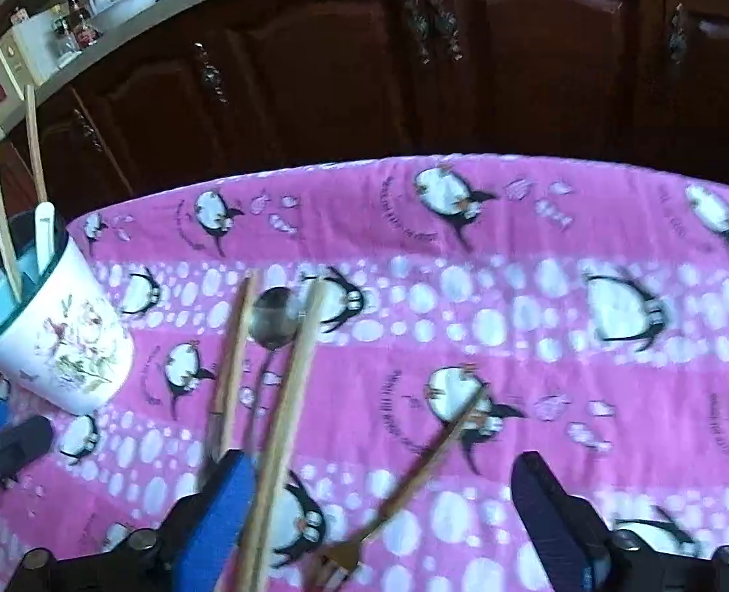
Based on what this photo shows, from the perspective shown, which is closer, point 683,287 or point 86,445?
point 683,287

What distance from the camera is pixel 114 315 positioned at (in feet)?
0.923

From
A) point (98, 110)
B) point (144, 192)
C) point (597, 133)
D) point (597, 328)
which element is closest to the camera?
point (597, 328)

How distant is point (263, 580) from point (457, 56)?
0.711m

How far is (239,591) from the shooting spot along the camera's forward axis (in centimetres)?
15.1

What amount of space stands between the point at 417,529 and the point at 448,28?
673 millimetres

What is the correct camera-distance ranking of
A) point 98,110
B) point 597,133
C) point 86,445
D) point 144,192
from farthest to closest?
1. point 144,192
2. point 98,110
3. point 597,133
4. point 86,445

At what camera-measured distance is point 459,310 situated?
238mm

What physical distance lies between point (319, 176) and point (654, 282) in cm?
24.0

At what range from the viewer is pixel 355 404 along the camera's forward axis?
214 millimetres

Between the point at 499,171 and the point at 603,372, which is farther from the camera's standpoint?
the point at 499,171

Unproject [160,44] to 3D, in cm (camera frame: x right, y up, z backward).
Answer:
(-39.8, 51.3, -61.5)

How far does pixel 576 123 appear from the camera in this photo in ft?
1.993

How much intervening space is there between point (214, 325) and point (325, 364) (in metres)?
0.100

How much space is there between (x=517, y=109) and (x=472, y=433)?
62.8 centimetres

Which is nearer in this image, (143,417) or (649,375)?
(649,375)

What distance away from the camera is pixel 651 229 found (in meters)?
0.209

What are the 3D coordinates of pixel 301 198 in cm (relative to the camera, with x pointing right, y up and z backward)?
(-4.7, 7.4, -29.5)

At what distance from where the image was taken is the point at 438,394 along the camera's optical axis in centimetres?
20.7

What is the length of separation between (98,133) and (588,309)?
3.469ft

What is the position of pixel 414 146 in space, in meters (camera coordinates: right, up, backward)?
(0.092, 0.286, -0.731)

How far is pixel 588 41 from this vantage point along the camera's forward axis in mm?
489

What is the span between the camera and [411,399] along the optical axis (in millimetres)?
209
